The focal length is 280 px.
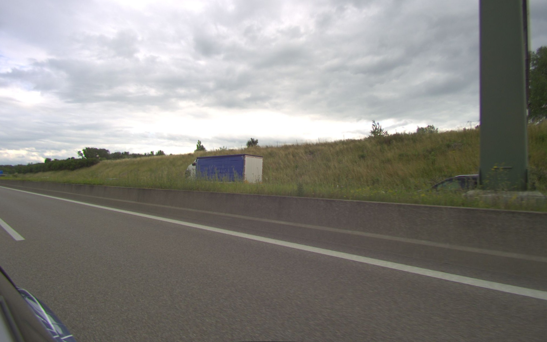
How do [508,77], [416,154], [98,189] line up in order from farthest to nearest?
[416,154] → [98,189] → [508,77]

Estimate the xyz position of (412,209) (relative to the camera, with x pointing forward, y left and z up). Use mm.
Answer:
(5103, -2580, -694)

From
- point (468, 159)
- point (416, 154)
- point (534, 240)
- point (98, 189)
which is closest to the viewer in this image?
point (534, 240)

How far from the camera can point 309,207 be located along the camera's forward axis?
6.48 meters

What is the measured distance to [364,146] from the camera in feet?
139

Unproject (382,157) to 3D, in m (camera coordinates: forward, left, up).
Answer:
(38.53, -15.30, 1.68)

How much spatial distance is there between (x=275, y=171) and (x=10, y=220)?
64.9 feet

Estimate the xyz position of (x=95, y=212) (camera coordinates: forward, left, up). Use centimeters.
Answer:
(1164, 712, -168)

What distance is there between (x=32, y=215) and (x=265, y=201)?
961 centimetres

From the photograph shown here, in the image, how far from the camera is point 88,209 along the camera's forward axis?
42.0 ft

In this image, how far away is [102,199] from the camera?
49.4 ft

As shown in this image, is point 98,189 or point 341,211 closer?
point 341,211

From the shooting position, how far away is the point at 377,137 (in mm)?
44377

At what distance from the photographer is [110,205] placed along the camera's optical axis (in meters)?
14.1

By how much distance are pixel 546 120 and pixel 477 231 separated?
3954 centimetres

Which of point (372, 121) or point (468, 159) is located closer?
point (468, 159)

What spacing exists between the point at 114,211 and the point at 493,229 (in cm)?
1242

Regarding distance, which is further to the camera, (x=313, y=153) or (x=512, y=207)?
(x=313, y=153)

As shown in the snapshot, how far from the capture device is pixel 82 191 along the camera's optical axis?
17570 mm

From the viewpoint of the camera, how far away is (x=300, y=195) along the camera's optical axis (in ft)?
23.6

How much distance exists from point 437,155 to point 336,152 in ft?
47.5

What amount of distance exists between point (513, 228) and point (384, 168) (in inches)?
1312

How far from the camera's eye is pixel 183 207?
986 cm
